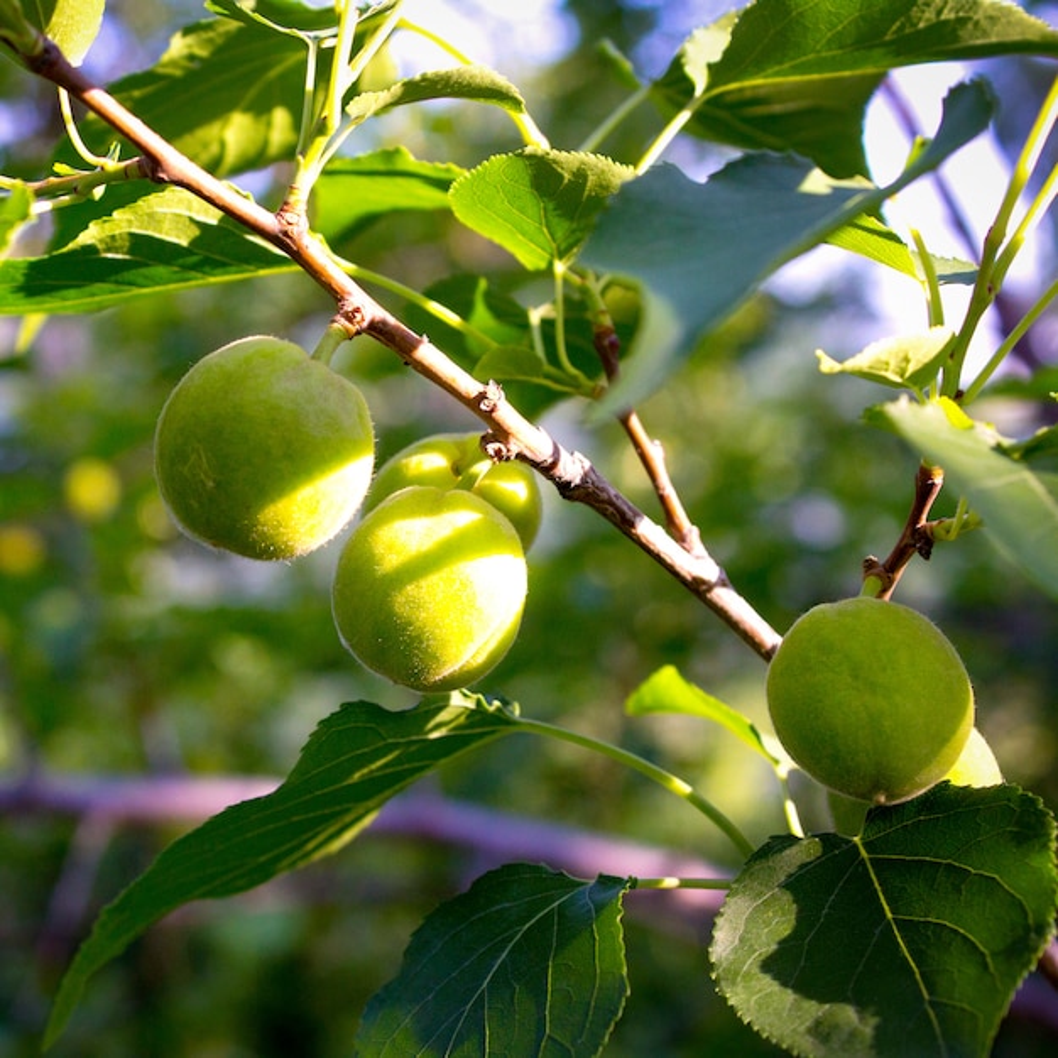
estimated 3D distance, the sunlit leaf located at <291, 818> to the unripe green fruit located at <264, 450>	7.0cm
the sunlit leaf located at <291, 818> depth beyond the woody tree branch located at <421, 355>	3.9cm
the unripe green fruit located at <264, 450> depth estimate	25.9cm
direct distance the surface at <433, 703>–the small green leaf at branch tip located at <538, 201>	8.3cm
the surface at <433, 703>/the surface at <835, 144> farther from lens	the surface at <835, 144>
